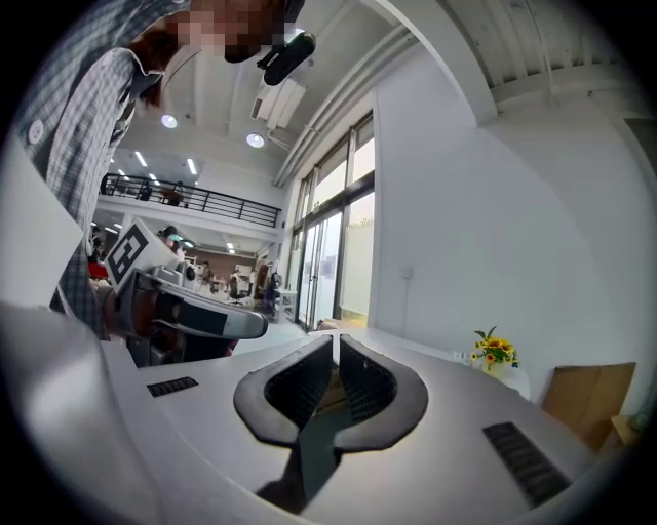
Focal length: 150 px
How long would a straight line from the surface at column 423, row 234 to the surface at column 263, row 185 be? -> Approx. 569 centimeters.
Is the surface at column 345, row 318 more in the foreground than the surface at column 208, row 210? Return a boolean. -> True
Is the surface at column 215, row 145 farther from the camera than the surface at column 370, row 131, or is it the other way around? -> The surface at column 215, row 145.
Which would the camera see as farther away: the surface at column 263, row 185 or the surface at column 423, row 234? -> The surface at column 263, row 185.
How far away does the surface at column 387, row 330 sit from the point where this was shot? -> Approx. 121 centimeters.
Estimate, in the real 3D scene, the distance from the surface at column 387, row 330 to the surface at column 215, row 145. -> Approx. 713 centimeters.
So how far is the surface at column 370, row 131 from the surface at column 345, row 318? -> Approx. 337 centimeters.
